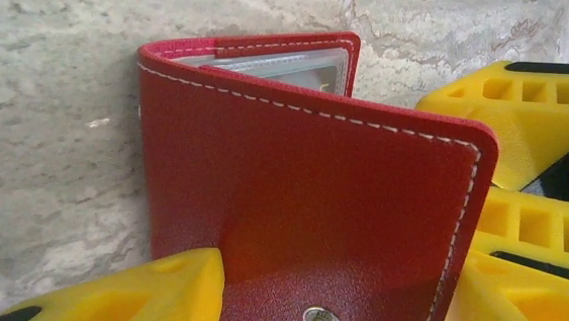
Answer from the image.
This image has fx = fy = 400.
Q1. My fingers vs the red card holder seen at [300, 181]: how far apart, left to right in inches? Digits only. Count right as positive.
A1. -0.2

Q2. Report the red card holder seen at [300, 181]'s offset above or below the gripper's aim line in the gripper's frame. Report lengths in inches. Digits only. Count down as positive.
A2. -1.1

